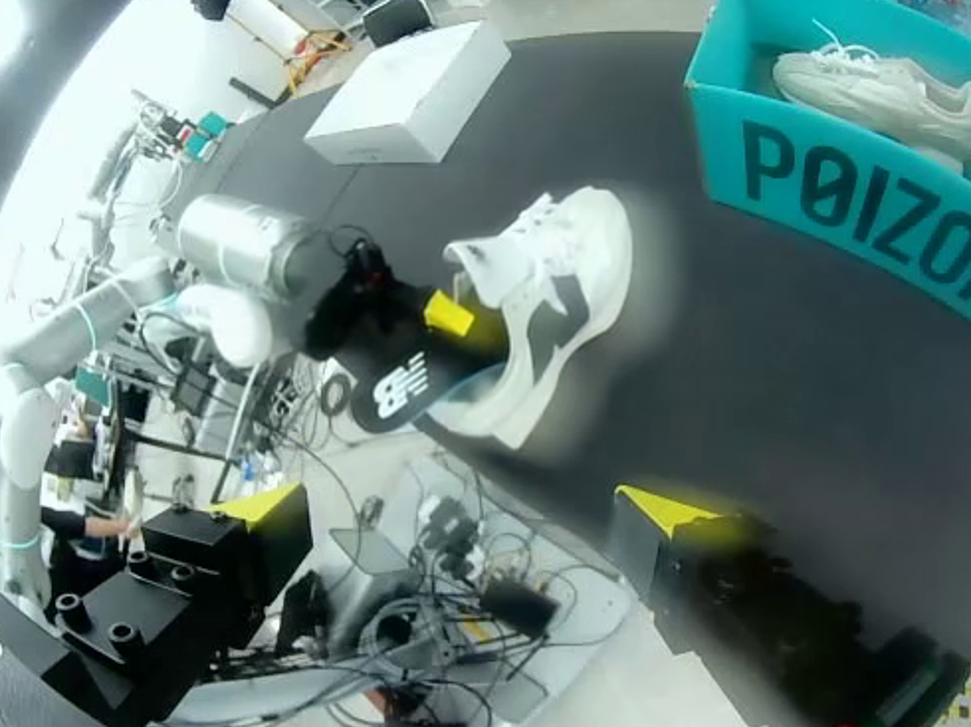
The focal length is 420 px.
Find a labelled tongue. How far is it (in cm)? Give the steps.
Position in the image: (494, 266)
Edge pixels: (473, 240), (513, 289)
Size in the image = sqrt((513 - 473)**2 + (289 - 240)**2) = 63 px
Real size ~ 5.2 cm
Distance = focal length * real size / size in the image = 420 * 5.2 / 63 = 34.7 cm
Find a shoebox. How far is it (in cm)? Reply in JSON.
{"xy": [415, 90], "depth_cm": 60.1}
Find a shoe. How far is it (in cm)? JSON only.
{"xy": [555, 272], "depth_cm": 36.2}
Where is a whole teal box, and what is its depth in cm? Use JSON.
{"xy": [799, 167], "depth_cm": 24.2}
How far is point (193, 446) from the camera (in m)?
1.824
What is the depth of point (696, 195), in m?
0.388
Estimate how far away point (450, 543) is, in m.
1.070
